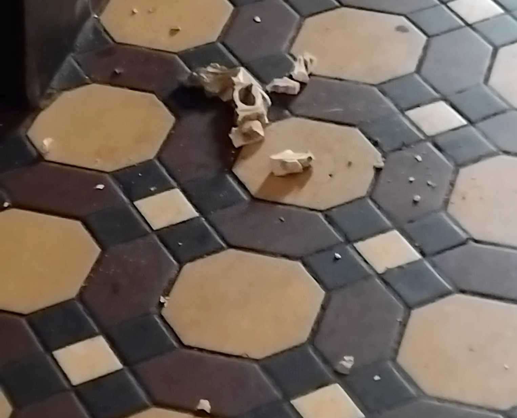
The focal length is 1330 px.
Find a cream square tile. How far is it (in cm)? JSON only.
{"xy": [327, 404], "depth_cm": 100.6}
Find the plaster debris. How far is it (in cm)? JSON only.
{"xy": [290, 162], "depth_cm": 115.2}
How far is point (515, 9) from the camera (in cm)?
133.2
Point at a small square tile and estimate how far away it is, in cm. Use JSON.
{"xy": [296, 371], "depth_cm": 102.2}
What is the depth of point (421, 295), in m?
1.07
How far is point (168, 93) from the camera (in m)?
1.23
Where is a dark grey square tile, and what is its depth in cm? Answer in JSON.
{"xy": [337, 266], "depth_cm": 108.9}
